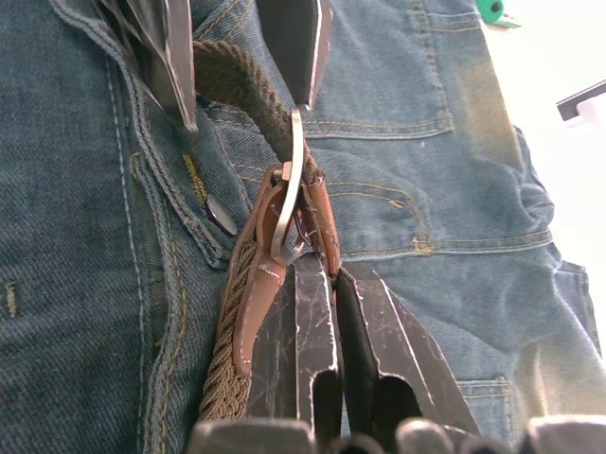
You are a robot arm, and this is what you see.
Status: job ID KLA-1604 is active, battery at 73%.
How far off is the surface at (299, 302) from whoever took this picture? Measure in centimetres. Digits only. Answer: 7.4
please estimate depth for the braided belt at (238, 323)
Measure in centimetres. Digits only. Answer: 10.7
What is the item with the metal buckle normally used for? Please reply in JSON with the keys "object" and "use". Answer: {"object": "belt", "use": "holding trousers up around the waist"}
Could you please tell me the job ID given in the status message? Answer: The job ID is KLA-1604.
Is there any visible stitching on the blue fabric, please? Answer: Yes, there is.
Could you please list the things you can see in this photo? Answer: I can see blue denim clothing, a brown braided belt with a metal buckle, dark gripper fingers, a white surface, and part of a green object near the top edge.
